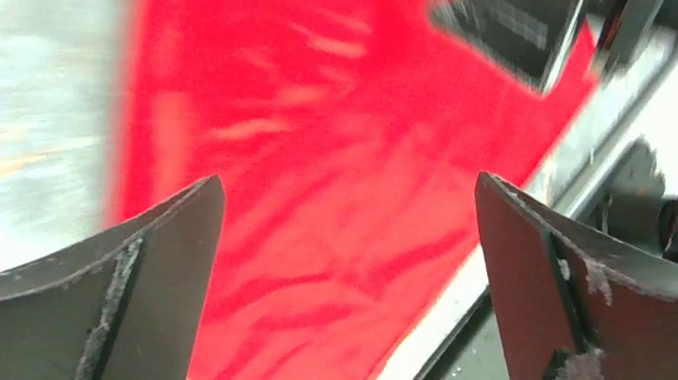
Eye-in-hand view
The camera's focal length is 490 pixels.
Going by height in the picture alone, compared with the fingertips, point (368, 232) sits lower.
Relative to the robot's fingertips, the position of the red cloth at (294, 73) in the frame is higher.
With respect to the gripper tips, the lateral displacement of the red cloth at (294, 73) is 0.04 m to the left.
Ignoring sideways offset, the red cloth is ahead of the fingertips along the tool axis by 0.17 m.
